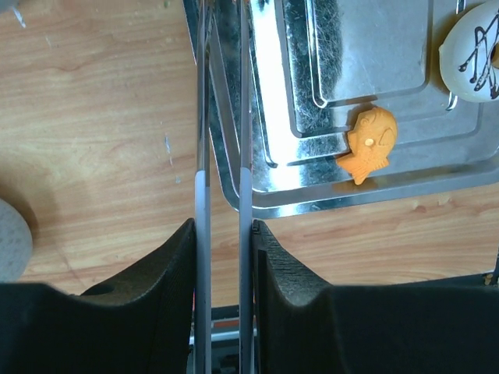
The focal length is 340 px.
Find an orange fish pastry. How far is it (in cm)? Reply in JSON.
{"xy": [373, 135], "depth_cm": 25.8}
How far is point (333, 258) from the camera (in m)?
0.33
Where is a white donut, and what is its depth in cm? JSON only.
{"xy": [480, 79], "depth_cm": 22.9}
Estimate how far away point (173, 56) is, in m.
0.25
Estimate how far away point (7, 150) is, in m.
0.28
